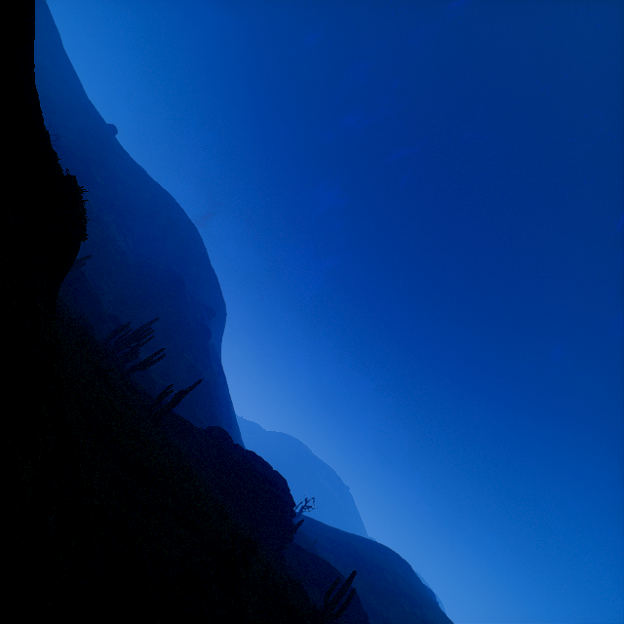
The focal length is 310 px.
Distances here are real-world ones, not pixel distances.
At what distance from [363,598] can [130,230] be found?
93158mm

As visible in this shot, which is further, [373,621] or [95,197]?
[95,197]

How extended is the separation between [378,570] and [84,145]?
119 m

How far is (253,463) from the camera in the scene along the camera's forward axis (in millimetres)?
30125

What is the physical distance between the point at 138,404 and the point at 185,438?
33.5 ft

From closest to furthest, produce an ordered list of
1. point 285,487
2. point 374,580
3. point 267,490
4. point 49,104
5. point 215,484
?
point 215,484 < point 267,490 < point 285,487 < point 374,580 < point 49,104

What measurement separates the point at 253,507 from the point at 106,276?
51471mm

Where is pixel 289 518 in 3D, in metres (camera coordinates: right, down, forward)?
(-2.37, 21.34, 32.28)

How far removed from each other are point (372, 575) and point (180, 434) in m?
61.3

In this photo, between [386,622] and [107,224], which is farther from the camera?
[107,224]

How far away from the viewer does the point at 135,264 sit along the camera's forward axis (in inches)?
2805

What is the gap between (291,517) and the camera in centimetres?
3334

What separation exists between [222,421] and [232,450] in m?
45.9

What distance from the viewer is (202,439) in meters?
32.4

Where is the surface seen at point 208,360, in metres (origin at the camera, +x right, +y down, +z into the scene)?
(-25.65, 11.92, 77.06)

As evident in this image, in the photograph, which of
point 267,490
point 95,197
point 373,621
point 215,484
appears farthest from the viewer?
point 95,197

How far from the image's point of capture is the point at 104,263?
2346 inches

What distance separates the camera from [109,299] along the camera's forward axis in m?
55.4

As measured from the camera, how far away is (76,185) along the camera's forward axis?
6191 millimetres

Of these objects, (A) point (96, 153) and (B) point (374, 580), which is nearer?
(B) point (374, 580)

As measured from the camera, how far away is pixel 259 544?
2078 cm

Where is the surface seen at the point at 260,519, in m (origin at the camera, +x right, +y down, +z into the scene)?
(-4.50, 18.23, 27.45)

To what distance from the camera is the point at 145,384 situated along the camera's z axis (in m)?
40.5
